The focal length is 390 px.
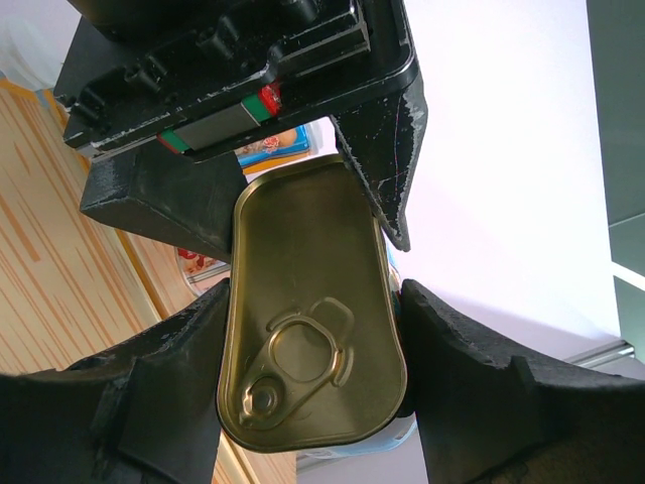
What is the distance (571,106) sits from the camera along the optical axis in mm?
656

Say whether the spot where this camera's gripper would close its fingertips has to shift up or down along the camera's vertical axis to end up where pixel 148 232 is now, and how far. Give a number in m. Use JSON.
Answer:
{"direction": "up", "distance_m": 0.020}

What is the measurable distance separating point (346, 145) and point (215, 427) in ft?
0.28

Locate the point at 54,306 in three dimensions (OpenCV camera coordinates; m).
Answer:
(-0.169, 0.040, 0.243)

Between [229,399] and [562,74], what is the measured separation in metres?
0.74

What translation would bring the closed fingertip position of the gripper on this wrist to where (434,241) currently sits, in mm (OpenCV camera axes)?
(205, -17, 583)

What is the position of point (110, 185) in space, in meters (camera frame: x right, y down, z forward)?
(-0.063, -0.017, 0.115)

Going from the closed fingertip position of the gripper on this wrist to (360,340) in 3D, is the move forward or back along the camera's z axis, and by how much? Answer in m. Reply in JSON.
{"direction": "back", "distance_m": 0.036}

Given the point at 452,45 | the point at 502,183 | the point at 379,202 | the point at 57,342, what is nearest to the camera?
the point at 379,202

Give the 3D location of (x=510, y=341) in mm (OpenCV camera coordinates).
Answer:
(42, 23, 90)

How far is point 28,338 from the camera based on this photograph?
0.813 ft

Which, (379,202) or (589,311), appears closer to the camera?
(379,202)

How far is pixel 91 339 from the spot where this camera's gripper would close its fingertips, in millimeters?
186

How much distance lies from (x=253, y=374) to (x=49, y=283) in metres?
0.20

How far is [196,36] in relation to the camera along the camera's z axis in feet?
0.27

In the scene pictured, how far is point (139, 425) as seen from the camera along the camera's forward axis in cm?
6.4

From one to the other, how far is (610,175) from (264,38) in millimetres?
876

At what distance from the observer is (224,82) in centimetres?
8.2

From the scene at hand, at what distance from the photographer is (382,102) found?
86 mm

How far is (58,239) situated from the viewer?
0.23 m

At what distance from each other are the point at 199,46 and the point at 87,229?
19.2 cm

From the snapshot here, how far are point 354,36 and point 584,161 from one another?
0.77 metres

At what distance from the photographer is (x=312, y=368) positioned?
0.11 meters

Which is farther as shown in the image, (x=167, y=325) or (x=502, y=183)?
(x=502, y=183)

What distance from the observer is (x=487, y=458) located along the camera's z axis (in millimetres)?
74

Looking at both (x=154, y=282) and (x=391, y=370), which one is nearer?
(x=391, y=370)

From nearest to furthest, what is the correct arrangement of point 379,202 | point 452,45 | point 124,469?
point 124,469 < point 379,202 < point 452,45
